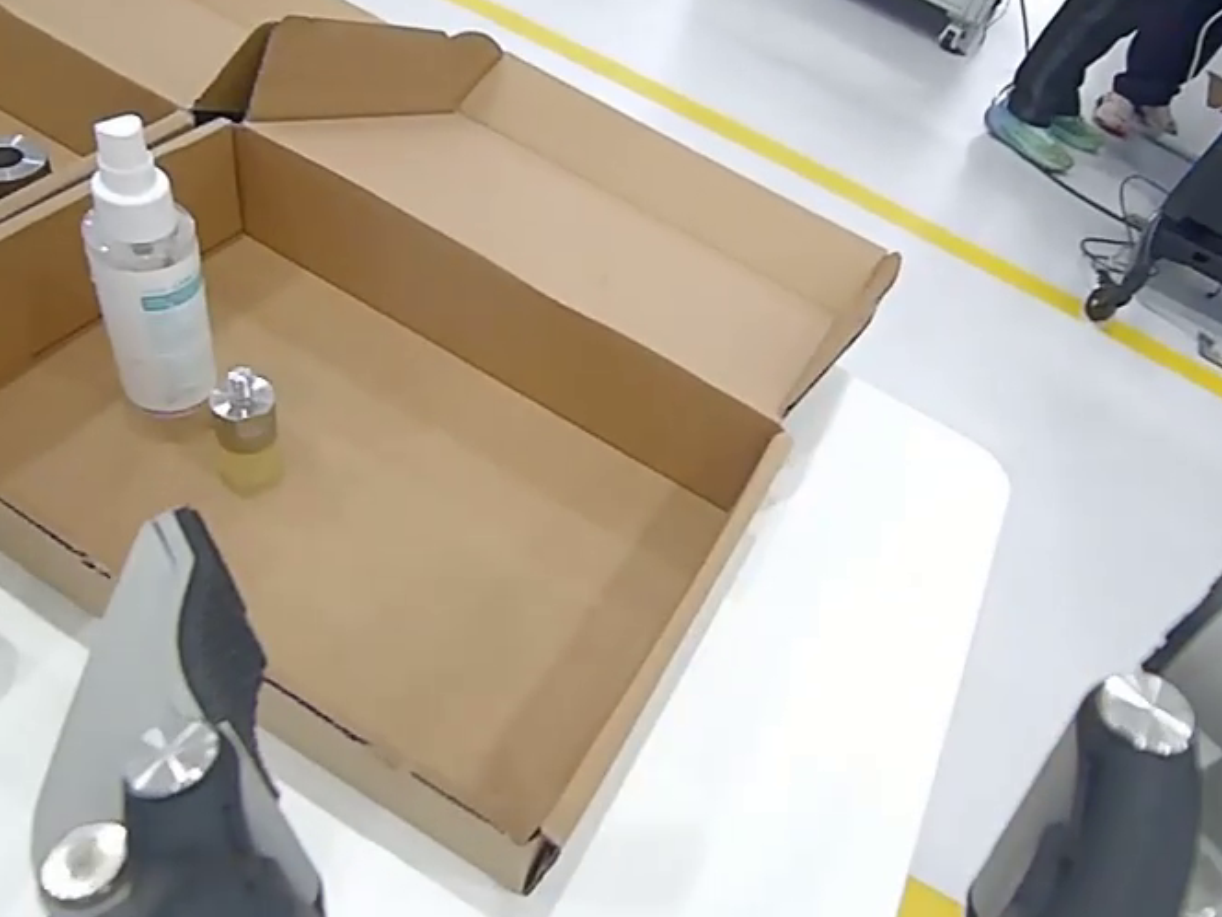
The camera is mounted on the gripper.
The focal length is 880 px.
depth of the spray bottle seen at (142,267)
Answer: About 33.8 centimetres.
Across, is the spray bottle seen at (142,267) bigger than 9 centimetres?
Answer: No.
